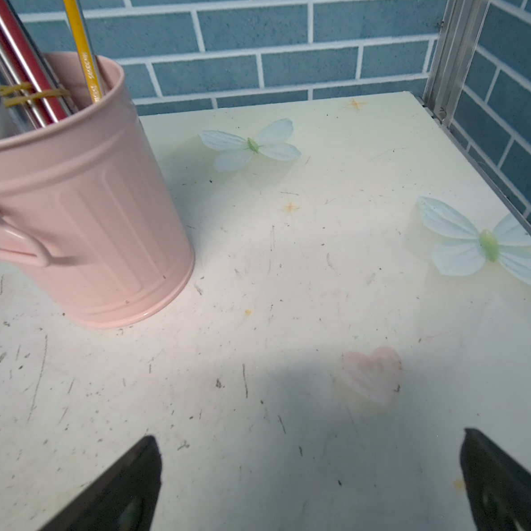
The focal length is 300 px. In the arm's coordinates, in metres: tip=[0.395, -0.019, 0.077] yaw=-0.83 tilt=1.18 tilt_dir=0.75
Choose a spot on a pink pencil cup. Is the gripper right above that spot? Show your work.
Pink pencil cup: pixel (56, 204)
Going straight down, the gripper lands at: (306, 482)
Offset right in the picture ~ -0.109 m
Offset up in the picture ~ 0.082 m
Picture right, in the arm's axes = (cos(yaw), sin(yaw)) = (cos(-0.83), sin(-0.83)) = (0.675, -0.738)
Picture up, in the arm's axes = (-sin(yaw), cos(yaw)) = (0.738, 0.675)
Move = offset right * picture right + offset up * picture up = -0.109 * (0.675, -0.738) + 0.082 * (0.738, 0.675) = (-0.013, 0.136) m
Target = tip + move = (0.395, -0.019) + (-0.013, 0.136) = (0.382, 0.117) m
Length of the move = sqrt((-0.013)**2 + 0.136**2) = 0.137 m
Lined up (within 0.02 m)? 0.137 >= 0.02, so no
